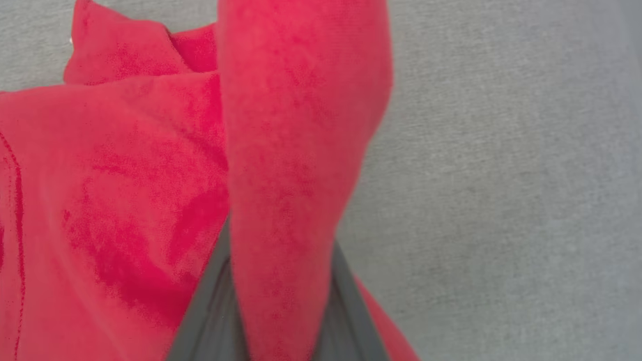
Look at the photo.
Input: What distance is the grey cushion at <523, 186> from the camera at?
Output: Relative to the camera, the grey cushion at <523, 186> sits at a depth of 20.1 centimeters.
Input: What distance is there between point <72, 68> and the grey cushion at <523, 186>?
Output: As the crow flies, point <72, 68> to the grey cushion at <523, 186> is 24.9 centimeters.
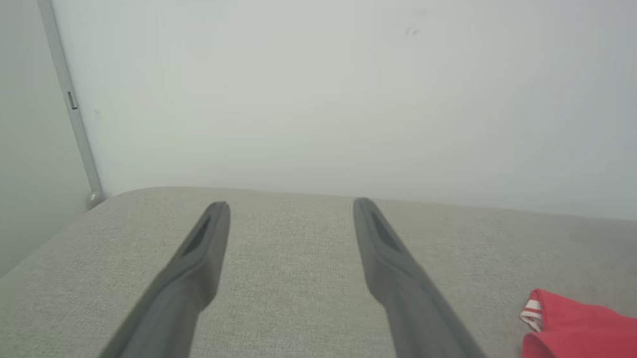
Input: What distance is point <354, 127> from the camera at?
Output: Relative to the camera, point <354, 127> sits at a depth of 62.9 centimeters.
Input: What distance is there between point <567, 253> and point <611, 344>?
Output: As the crow flies, point <567, 253> to point <611, 344> is 18.0 centimeters.
